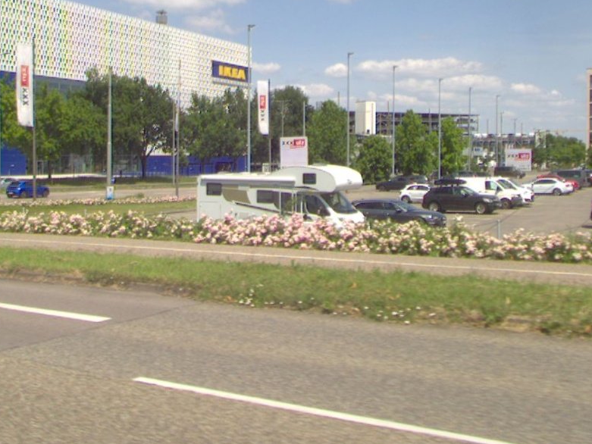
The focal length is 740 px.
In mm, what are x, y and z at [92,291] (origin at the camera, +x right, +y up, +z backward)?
(-2780, -912, -9958)

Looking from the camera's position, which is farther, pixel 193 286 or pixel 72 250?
pixel 72 250

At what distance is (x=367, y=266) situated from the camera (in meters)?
11.7

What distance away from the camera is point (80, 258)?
1162 cm

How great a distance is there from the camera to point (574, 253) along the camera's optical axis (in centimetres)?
1270

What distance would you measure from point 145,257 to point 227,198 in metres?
18.6

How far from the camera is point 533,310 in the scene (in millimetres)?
8101

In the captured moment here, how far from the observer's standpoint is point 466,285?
9.15 meters

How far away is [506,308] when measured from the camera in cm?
815

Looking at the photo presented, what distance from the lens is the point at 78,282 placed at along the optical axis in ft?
34.6

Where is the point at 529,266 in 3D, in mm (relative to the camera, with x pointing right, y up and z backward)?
(3597, -641, -12131)

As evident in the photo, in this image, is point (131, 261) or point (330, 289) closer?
point (330, 289)

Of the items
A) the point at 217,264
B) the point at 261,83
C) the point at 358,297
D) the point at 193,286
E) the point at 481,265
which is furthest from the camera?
the point at 261,83

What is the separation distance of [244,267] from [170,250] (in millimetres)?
3771

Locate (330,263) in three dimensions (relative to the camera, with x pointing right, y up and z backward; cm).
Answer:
(51, -62, -1200)

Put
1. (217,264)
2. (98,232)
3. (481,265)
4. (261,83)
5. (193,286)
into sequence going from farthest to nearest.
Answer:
(261,83) > (98,232) > (481,265) > (217,264) > (193,286)

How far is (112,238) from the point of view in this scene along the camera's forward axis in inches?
641

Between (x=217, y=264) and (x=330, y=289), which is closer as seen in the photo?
(x=330, y=289)

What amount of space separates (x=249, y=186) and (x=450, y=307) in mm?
21781

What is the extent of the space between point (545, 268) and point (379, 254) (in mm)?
3151

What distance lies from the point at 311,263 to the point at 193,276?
2474mm

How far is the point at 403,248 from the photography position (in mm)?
13890

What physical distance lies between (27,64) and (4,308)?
137 feet
